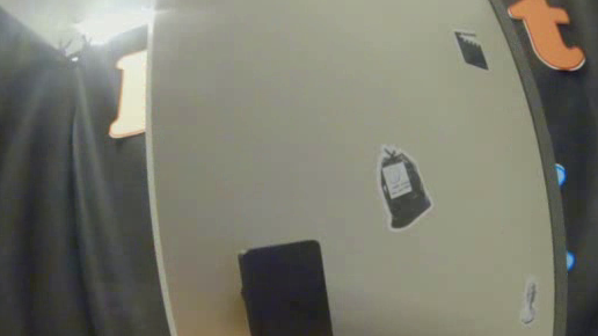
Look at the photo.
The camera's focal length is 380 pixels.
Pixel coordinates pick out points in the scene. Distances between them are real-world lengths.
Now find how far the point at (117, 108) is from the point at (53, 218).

37.2 centimeters

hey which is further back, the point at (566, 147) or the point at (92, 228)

the point at (92, 228)

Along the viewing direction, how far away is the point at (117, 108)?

94.2 centimeters

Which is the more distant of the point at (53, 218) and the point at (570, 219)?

the point at (53, 218)

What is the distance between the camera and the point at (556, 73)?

48.1 centimeters

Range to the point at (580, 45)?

47.3 centimeters

